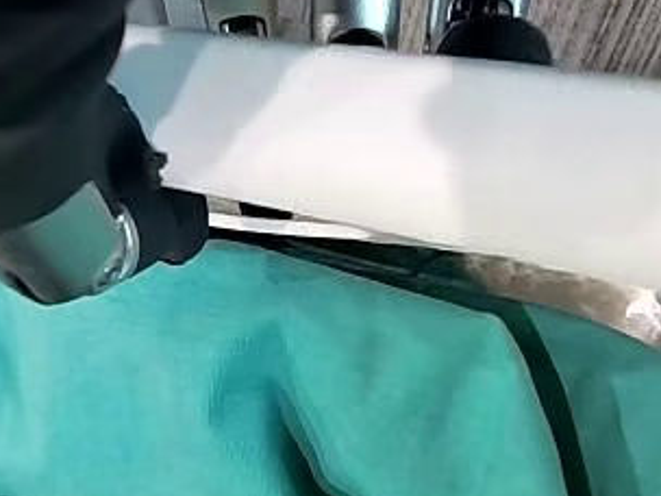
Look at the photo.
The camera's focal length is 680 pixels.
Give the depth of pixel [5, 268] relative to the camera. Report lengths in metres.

0.089 m

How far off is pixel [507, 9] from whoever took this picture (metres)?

0.130 m

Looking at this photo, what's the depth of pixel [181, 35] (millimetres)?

95 mm

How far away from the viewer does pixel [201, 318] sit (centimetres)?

15.0 cm

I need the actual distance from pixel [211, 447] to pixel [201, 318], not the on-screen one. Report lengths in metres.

0.028 m

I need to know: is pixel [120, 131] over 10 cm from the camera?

No

